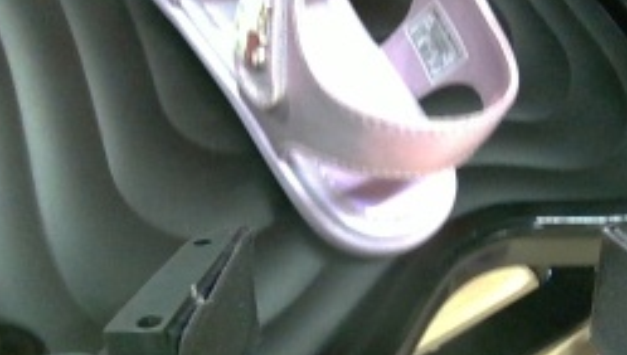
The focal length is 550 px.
**Question:** Please verify whether the lens is less than 9 cm from the point at column 89, row 295. Reply YES or NO.
**Answer:** NO

**Question:** Tell me the distance from the camera to the point at column 137, row 84.
**Answer:** About 17.9 cm

**Question:** Estimate the distance from the camera to the point at column 76, row 333.
**Answer:** About 14.5 cm

**Question:** Measure the point at column 399, row 61 to the point at column 560, row 31, straight line.
**Answer:** About 10.2 cm

**Question:** Can you tell me which is farther away, the point at column 560, row 31 or the point at column 394, row 104?
**Answer:** The point at column 560, row 31

